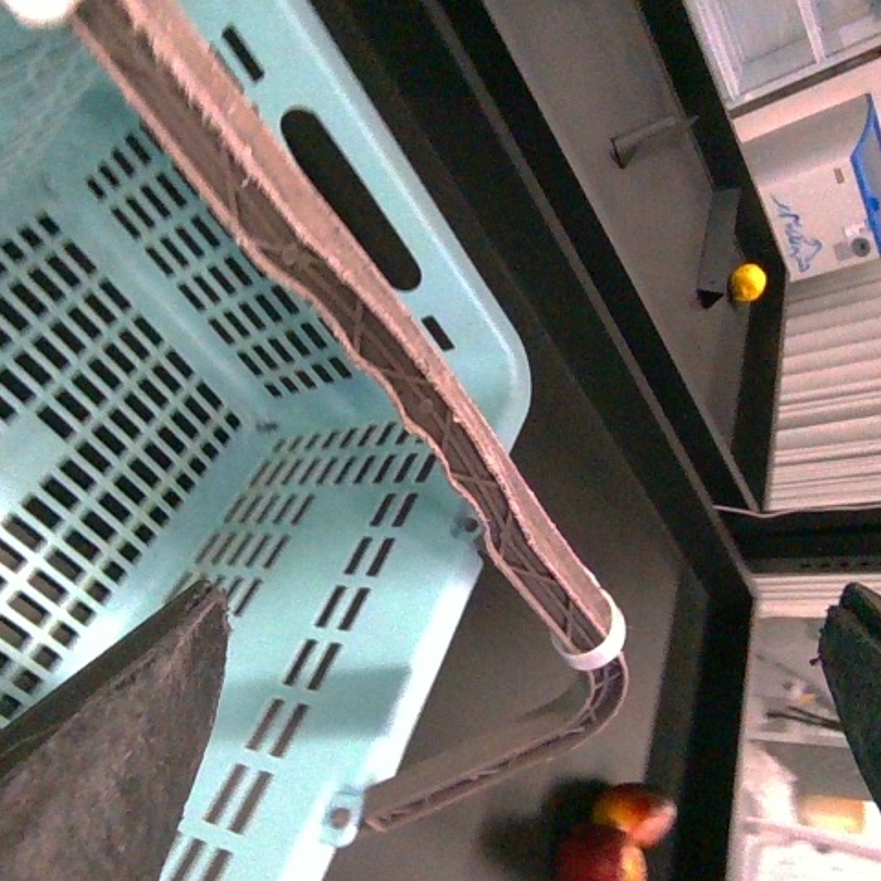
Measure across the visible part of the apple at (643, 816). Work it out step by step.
Actual size ≈ 8.0 cm
Edges: (602, 794), (668, 830)
Size in pixels = √((668 - 602)² + (830 - 794)²) = 75 px
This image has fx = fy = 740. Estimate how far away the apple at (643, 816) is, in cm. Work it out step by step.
Distance from the camera = focal length × actual size / size in pixels = 740 × 8.0 / 75 = 78.9 cm
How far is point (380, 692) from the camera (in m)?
0.299
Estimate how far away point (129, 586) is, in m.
0.409
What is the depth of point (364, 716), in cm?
29.3
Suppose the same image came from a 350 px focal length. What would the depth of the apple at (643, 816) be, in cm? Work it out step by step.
Distance from the camera = focal length × actual size / size in pixels = 350 × 8.0 / 75 = 37.3 cm
